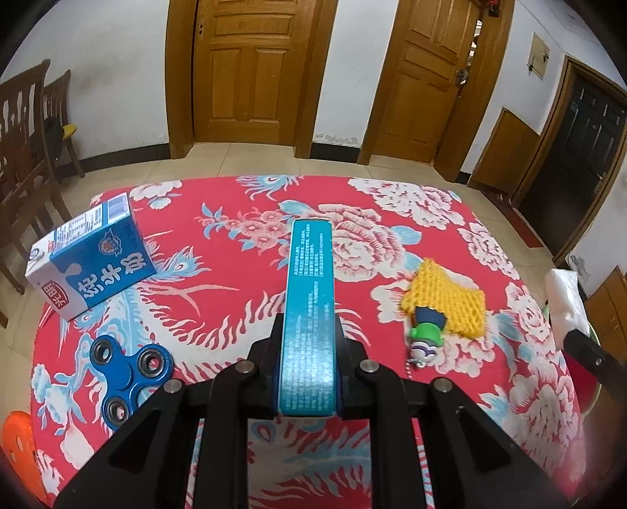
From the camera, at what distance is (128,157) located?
127.7 cm

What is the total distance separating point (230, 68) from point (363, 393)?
1.823 m

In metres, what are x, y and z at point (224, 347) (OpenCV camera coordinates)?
(-0.057, 0.059, 0.144)

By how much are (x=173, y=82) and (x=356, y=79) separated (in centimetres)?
113.3

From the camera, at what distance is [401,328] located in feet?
0.568

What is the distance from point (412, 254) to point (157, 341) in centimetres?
24.1

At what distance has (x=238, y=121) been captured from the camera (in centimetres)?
148.8

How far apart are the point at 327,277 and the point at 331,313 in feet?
0.052

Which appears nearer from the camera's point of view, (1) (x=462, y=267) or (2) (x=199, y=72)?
(1) (x=462, y=267)

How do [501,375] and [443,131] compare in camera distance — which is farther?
[443,131]

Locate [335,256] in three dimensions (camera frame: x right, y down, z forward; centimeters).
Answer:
(2.2, -0.3, 21.5)

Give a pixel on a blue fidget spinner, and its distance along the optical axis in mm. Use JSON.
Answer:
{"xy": [125, 371], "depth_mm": 107}

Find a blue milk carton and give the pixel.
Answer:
(91, 262)

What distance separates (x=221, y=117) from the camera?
1452 millimetres

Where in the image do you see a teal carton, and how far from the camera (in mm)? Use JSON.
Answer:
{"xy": [309, 297], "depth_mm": 92}

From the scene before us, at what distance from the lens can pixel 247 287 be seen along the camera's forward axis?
180mm

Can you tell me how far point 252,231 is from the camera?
22.1cm

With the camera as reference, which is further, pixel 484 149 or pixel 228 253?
pixel 484 149

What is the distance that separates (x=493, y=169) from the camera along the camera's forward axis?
1.685 meters

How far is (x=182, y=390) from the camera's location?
6.2 centimetres
